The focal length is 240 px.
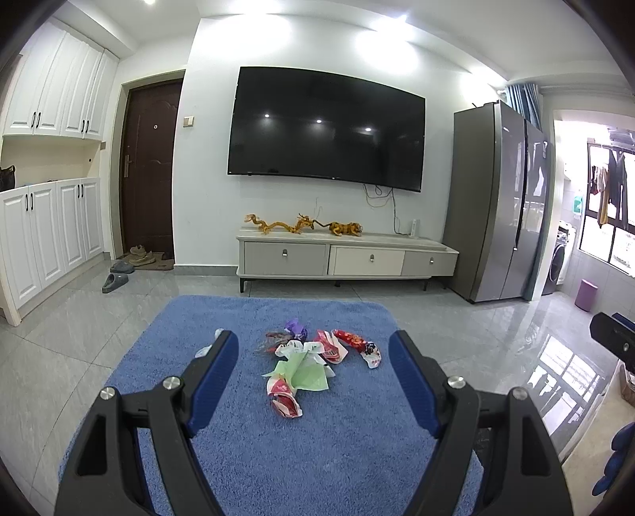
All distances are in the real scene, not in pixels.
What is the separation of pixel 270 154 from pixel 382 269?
1.212m

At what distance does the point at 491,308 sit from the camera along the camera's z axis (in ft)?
5.589

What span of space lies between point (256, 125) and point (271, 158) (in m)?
0.281

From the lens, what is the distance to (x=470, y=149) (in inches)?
64.77

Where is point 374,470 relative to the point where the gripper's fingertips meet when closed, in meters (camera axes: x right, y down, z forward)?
(0.077, 0.222, 0.092)

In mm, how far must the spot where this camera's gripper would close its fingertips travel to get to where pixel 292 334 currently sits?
357

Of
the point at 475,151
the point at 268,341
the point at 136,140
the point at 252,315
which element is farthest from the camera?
the point at 136,140

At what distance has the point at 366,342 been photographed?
0.451 meters

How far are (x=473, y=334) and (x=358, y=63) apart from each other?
228.4 centimetres

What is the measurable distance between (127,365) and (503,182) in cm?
229.3

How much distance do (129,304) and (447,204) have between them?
9.256 ft

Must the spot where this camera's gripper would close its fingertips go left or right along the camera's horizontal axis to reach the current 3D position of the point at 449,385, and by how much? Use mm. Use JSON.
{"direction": "right", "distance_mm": 49}

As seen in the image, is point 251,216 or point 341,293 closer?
point 251,216

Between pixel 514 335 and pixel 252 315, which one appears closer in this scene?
pixel 252 315

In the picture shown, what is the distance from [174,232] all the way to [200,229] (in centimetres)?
24.5

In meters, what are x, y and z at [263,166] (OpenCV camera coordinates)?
(-0.366, -0.739, 1.644)

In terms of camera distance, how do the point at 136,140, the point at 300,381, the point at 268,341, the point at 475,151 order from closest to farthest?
the point at 300,381, the point at 268,341, the point at 475,151, the point at 136,140

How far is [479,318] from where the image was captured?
1548 mm

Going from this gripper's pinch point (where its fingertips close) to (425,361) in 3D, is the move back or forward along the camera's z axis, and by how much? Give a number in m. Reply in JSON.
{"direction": "back", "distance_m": 0.043}

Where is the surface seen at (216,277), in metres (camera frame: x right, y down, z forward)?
(-0.804, 0.079, 1.900)

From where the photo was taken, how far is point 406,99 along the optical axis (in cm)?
159.7

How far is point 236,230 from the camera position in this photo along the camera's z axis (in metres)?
1.836

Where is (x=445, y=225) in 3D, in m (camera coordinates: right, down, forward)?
(1.289, -0.415, 2.119)

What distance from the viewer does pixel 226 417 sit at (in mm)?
289

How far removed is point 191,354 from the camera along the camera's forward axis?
406mm

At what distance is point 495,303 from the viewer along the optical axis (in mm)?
1802

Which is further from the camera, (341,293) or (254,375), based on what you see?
(341,293)
